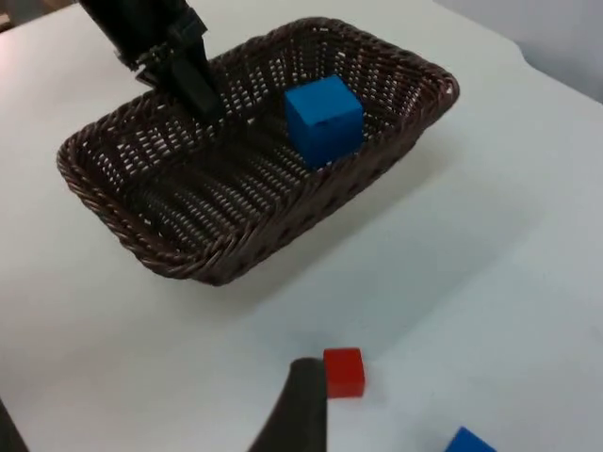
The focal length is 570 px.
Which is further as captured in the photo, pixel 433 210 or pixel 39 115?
pixel 39 115

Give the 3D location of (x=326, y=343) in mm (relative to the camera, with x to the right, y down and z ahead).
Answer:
(21, 83, 471)

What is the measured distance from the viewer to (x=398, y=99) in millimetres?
560

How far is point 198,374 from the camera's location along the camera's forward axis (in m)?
0.456

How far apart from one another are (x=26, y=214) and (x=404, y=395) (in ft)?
1.291

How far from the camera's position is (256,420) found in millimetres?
432

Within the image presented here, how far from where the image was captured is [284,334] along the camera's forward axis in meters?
0.476

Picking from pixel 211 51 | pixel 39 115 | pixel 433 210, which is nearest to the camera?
pixel 433 210

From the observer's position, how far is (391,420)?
0.430 meters

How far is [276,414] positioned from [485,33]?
2.487ft

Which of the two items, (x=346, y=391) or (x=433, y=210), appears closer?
(x=346, y=391)

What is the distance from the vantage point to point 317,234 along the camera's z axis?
1.779 feet

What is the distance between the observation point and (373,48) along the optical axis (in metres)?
0.561

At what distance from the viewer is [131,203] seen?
0.550 meters

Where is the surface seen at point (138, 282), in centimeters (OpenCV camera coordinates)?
(-14.3, 3.6, 51.1)

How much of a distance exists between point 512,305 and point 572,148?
221 millimetres

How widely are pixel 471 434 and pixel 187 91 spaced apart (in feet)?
1.128
